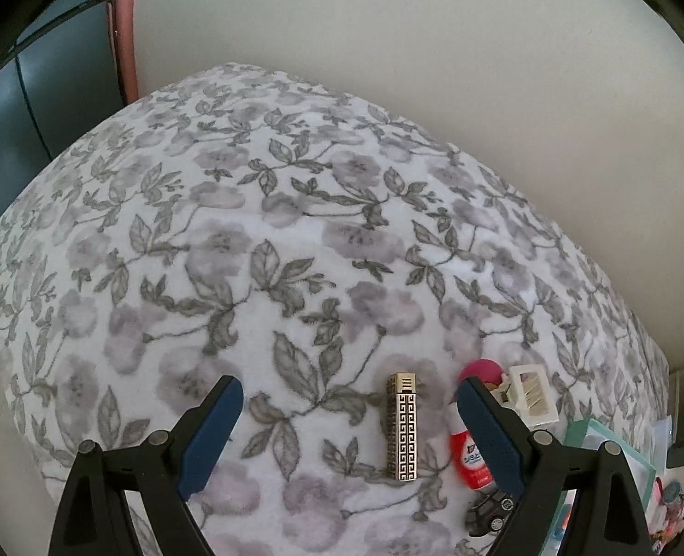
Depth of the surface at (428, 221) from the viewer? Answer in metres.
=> 0.304 m.
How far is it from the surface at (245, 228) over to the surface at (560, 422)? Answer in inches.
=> 15.0 in.
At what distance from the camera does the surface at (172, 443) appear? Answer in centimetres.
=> 6.3 cm.
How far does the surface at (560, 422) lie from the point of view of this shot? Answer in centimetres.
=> 20.4 cm.
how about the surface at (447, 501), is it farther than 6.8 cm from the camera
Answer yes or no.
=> Yes.
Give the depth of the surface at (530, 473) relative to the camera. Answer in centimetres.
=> 5.1 cm.
